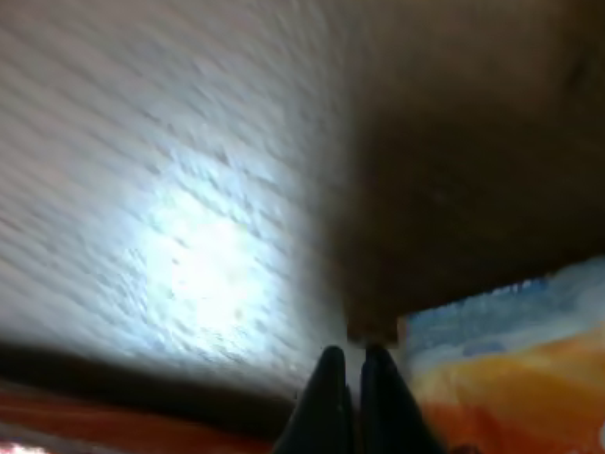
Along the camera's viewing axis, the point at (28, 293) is 5 inches out.
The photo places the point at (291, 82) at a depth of 4 inches.
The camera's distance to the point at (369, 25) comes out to 3 inches.
